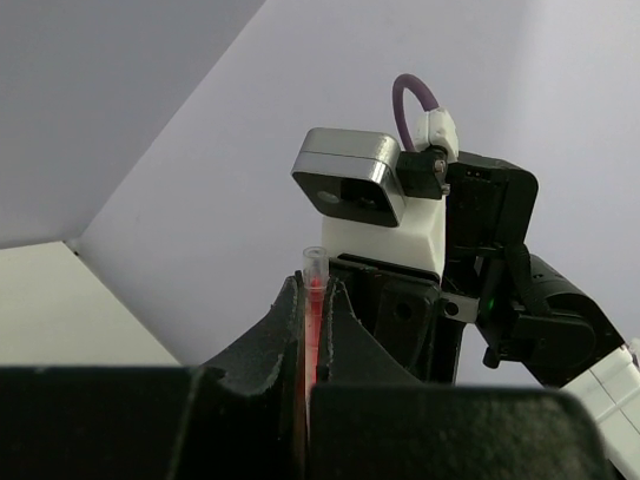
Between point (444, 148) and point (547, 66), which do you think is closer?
point (444, 148)

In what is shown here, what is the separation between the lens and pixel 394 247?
0.205 m

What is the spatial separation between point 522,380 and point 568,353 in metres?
0.479

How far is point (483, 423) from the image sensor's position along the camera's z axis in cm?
3.2

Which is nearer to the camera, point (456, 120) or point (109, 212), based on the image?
point (456, 120)

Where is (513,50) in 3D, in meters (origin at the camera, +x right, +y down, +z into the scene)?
(0.277, -0.272, 0.644)

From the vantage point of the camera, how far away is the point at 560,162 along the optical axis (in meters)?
0.643

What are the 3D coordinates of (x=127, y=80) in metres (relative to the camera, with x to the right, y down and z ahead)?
(-0.261, -0.217, 0.633)

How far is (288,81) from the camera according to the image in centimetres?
72.7

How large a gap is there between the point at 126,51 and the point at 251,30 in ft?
0.717

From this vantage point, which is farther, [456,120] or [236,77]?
[236,77]

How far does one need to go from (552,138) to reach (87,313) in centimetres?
72.8

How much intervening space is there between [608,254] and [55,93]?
0.758m

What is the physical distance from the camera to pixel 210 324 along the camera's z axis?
31.37 inches

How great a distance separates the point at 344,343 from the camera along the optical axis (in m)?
0.093

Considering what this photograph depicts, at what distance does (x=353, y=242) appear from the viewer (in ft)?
0.704

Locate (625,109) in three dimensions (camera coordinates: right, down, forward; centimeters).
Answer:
(42.5, -18.2, 61.6)

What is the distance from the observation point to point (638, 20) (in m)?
0.602

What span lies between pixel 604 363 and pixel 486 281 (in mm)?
93

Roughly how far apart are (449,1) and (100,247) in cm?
70.2

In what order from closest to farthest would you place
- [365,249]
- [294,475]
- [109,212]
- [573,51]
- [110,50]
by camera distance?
1. [294,475]
2. [365,249]
3. [110,50]
4. [573,51]
5. [109,212]

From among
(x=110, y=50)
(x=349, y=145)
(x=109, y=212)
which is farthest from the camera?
(x=109, y=212)

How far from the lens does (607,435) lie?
30.1 centimetres
